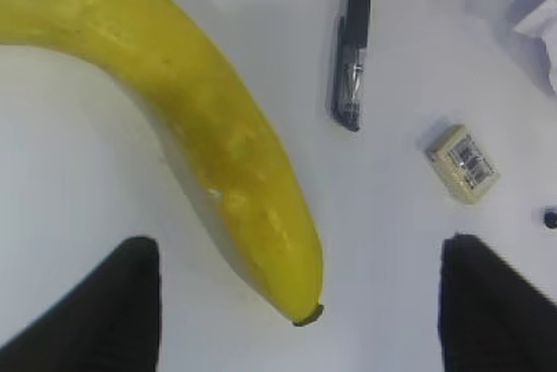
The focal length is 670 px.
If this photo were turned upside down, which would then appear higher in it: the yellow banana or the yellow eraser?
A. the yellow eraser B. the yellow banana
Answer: A. the yellow eraser
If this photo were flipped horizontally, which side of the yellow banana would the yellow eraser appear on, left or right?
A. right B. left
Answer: B. left
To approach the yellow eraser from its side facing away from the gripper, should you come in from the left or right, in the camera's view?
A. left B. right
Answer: B. right
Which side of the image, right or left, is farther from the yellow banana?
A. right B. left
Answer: A. right
